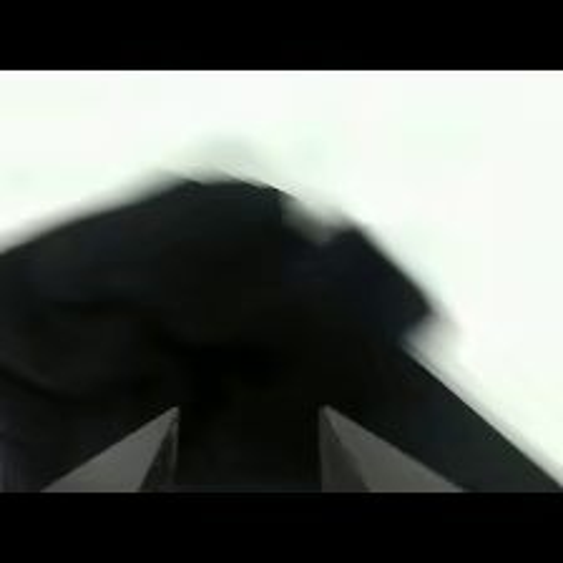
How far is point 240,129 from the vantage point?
41.4 centimetres

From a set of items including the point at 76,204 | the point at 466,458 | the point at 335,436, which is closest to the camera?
the point at 335,436

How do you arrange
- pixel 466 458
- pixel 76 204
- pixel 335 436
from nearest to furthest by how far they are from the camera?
pixel 335 436 < pixel 466 458 < pixel 76 204

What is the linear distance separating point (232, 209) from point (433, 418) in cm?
17.7

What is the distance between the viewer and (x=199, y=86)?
429 mm

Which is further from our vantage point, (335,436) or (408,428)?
(408,428)

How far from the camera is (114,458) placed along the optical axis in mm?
149

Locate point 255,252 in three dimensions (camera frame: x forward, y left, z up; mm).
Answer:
(359, -7, 38)

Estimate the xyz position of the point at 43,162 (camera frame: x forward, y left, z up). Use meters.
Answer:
(0.525, 0.182, 0.137)

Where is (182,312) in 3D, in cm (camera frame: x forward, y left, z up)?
(35.5, 3.8, 0.0)

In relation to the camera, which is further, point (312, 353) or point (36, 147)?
point (36, 147)

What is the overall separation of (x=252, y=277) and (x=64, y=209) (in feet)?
0.794

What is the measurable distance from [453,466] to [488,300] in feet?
0.322

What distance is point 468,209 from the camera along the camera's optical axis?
0.336 metres

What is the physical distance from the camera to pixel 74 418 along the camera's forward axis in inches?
14.32

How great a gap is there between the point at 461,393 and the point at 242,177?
208mm

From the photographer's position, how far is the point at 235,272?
35.5cm

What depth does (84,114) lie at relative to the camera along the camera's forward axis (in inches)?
19.47

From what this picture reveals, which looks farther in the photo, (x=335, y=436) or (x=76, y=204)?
(x=76, y=204)

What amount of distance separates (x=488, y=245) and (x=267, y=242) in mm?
129

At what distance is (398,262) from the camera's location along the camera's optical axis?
1.185ft

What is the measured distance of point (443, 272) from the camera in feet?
1.135

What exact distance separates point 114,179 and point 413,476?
0.403 meters
